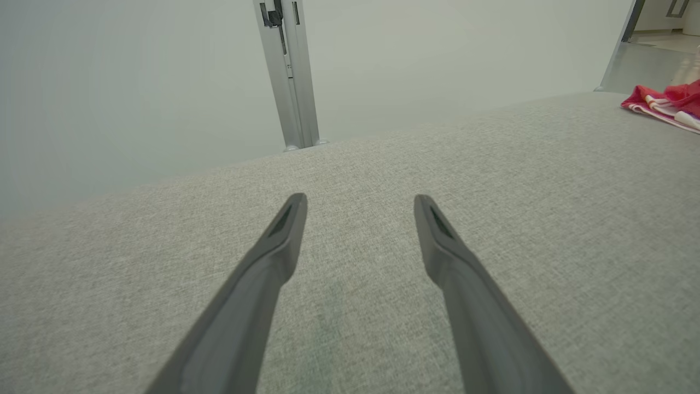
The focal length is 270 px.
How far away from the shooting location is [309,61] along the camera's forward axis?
1.678 feet

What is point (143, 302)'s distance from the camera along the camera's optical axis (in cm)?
13.3

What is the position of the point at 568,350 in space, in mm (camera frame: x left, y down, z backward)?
(-89, 66, -103)

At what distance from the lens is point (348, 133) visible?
0.621 metres

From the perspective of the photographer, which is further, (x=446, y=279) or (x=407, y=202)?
(x=407, y=202)

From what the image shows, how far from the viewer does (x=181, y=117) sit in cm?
48.7

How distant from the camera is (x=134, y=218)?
0.196 meters

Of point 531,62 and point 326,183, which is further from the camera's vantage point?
point 531,62

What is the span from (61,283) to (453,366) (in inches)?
8.43

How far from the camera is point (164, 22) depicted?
40.7 cm

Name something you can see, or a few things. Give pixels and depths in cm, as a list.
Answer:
- wall post [287, 70]: 50.9 cm

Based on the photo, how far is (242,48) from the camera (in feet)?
1.522

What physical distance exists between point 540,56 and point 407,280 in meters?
0.846

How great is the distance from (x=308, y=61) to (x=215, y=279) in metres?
0.472

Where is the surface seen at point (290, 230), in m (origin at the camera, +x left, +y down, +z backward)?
(0.019, 0.013, -0.084)

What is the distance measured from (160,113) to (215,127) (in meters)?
0.093

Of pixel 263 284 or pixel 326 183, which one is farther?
pixel 326 183

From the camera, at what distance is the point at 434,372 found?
0.331 ft
